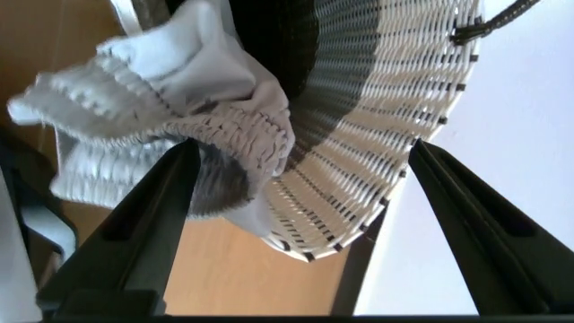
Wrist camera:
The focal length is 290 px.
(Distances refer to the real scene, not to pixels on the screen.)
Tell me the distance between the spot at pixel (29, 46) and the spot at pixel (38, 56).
roughly 1.8 centimeters
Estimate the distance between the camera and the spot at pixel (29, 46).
roughly 46.1 centimeters
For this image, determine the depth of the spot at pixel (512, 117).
roughly 61.1 centimeters
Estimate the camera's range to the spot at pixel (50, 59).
roughly 47.7 centimeters
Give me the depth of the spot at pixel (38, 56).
roughly 46.9 centimeters
